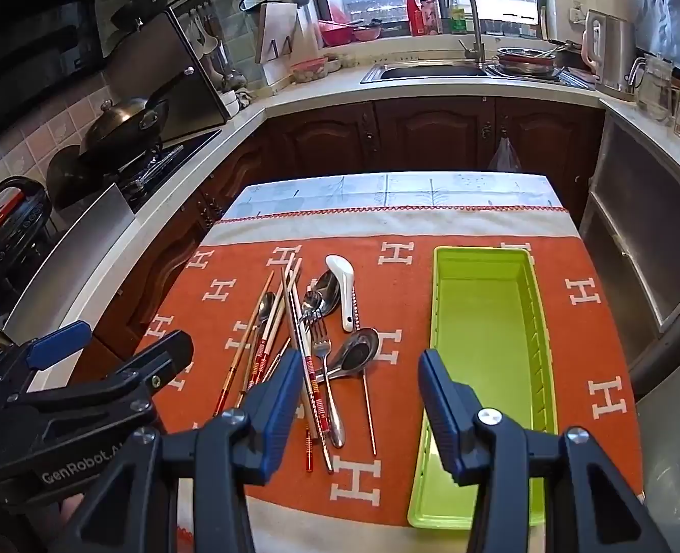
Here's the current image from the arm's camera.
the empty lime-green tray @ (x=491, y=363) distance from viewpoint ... 28.8 cm
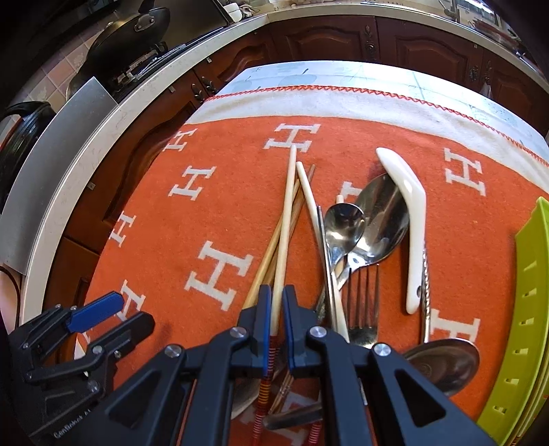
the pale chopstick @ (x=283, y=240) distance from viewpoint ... 13.6 cm
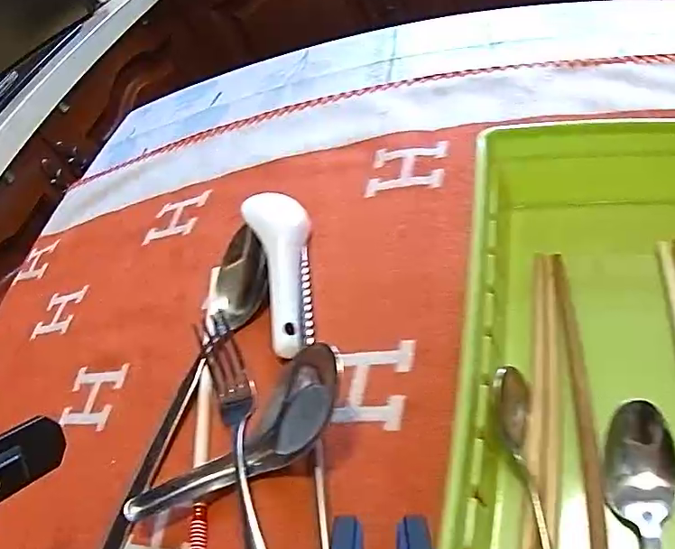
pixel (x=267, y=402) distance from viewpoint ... 25.4 cm
